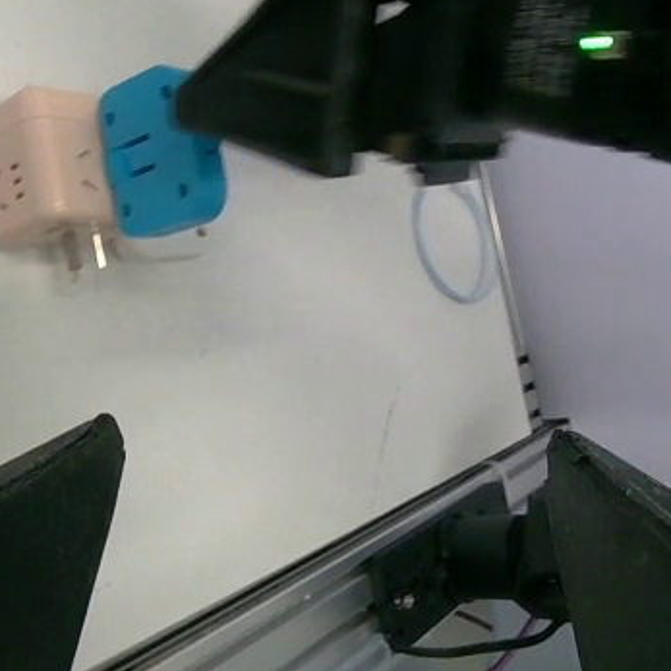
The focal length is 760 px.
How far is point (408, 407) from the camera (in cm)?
59.4
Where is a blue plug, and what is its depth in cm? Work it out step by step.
Position in the image: (165, 173)
Edge pixels: (143, 71), (180, 230)
Size in pixels = √((180 − 143)² + (230 − 71)²) = 163 px
Physical size ≈ 6.6 cm
Distance from the camera = focal length × physical size / size in pixels = 760 × 6.6 / 163 = 30.8 cm
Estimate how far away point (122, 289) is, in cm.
39.8
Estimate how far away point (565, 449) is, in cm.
13.7
